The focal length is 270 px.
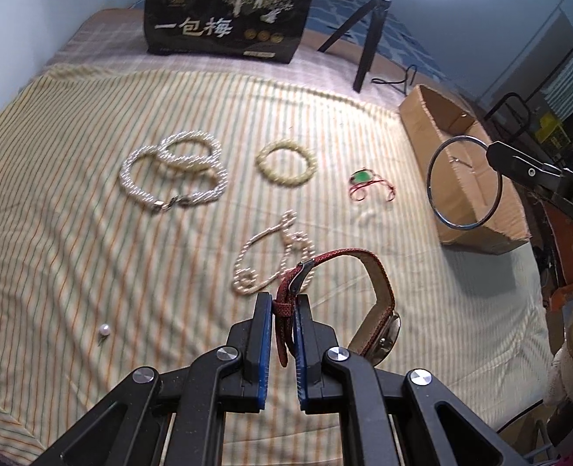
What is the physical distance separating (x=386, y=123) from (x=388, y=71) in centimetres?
22.9

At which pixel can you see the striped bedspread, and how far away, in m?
(61, 219), 0.180 m

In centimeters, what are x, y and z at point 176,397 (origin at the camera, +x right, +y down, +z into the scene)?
(-3.1, 4.7, 6.2)

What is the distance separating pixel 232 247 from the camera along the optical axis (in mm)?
223

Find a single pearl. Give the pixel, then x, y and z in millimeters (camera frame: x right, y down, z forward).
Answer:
[105,330], at (-137, 74, 161)

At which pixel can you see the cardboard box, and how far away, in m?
(424, 106), 0.316 m

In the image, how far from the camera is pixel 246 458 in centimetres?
15.2

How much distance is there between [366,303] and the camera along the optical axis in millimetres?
236

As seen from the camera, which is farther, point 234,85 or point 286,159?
point 234,85

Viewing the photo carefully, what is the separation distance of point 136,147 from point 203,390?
0.251 meters

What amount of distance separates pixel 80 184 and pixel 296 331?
0.787ft

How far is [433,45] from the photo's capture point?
4.393 ft

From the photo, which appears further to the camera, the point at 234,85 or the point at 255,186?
the point at 234,85

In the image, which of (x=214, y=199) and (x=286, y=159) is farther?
(x=286, y=159)

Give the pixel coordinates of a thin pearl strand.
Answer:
(271,259)

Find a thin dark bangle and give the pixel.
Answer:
(433, 193)

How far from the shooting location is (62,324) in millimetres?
150

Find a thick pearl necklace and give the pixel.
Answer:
(175, 176)

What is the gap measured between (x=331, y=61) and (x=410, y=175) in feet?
0.896

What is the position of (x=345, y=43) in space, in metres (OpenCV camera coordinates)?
(0.136, -0.426, 0.490)

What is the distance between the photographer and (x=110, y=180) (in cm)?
20.9

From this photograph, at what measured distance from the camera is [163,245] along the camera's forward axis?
0.205 metres

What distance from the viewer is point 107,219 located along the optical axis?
196 millimetres
